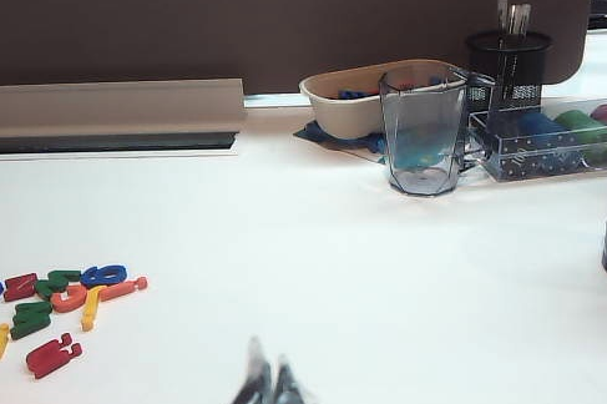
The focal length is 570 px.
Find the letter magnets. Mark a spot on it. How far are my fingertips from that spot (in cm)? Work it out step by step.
Where the fingertips would meet: at (271, 372), depth ~ 9.6 cm
Letter magnets: at (39, 308), depth ~ 38.6 cm
Ahead = object depth - fingertip depth = 38.6 - 9.6 = 29.0 cm
Right of the fingertips ~ -18.5 cm
Down from the fingertips ~ 6.9 cm
Straight-line distance = sqrt(ahead**2 + right**2 + down**2) = sqrt(29.0**2 + (-18.5)**2 + 6.9**2) = 35.1 cm
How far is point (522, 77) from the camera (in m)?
0.622
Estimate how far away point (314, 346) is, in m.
0.347
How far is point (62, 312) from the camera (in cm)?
39.0
